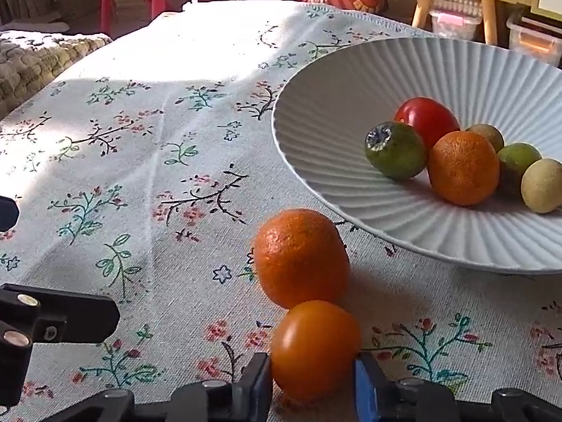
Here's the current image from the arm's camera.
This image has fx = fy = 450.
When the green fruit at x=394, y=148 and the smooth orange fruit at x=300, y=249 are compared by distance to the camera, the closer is the smooth orange fruit.
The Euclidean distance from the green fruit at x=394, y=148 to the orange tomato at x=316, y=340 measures 10.6 cm.
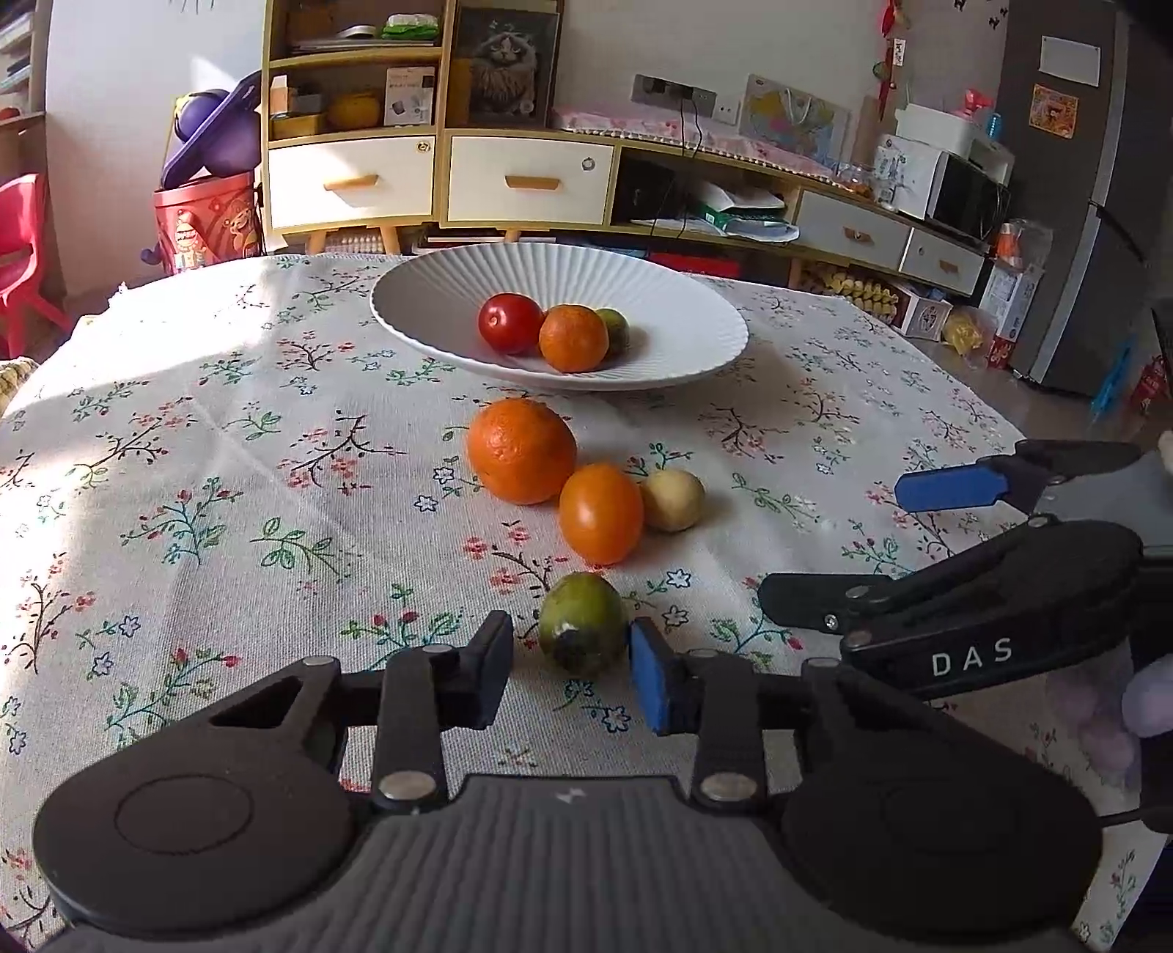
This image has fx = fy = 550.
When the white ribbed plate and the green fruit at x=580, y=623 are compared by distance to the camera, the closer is the green fruit.
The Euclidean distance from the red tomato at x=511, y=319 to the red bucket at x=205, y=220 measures 107.7 cm.
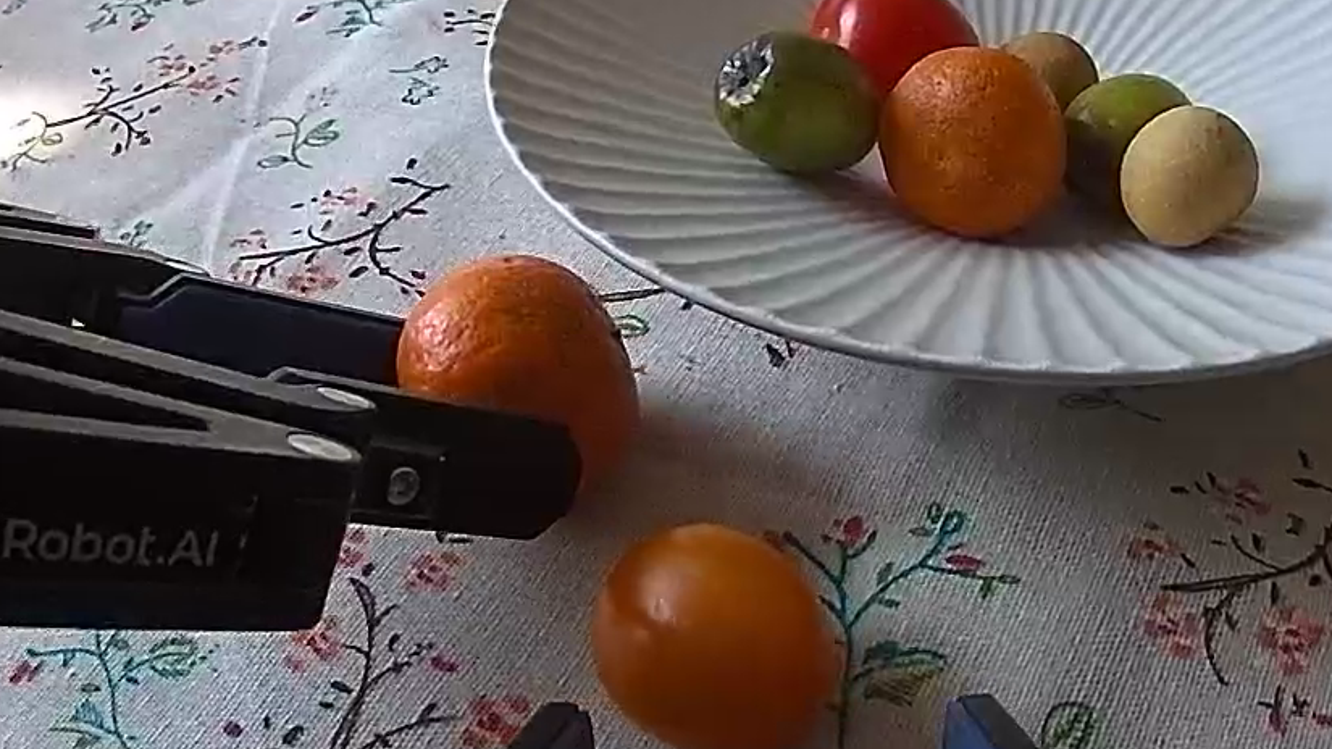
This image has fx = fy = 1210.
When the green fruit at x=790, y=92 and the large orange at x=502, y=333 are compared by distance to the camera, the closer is the large orange.
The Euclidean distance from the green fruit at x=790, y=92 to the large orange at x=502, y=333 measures 7.4 cm.
